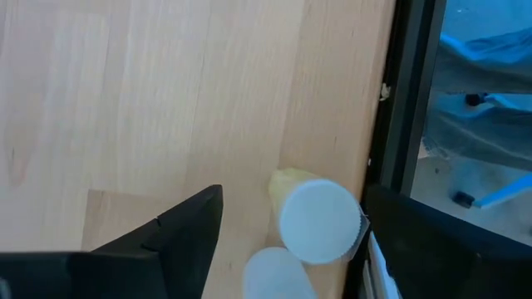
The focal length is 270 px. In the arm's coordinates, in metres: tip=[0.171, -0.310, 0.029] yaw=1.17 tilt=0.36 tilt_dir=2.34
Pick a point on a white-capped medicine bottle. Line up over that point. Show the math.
White-capped medicine bottle: at (320, 219)
Where the gripper would land: (293, 198)
Offset right in the image ≈ 0.003 m
Offset up in the image ≈ -0.002 m
Image right, in the arm's axes = (cos(yaw), sin(yaw)) = (cos(1.17), sin(1.17)) = (0.390, 0.921)
Image up, in the arm's axes = (-sin(yaw), cos(yaw)) = (-0.921, 0.390)
Move = offset right × image right + offset up × image up = 0.003 × (0.390, 0.921) + (-0.002) × (-0.921, 0.390) = (0.003, 0.002) m
Goal = tip + move = (0.171, -0.310) + (0.003, 0.002) = (0.174, -0.308) m
Length of the move = √(0.003² + 0.002²) = 0.004 m
Lined up before moving (within 0.02 m)? 0.004 < 0.02, so yes
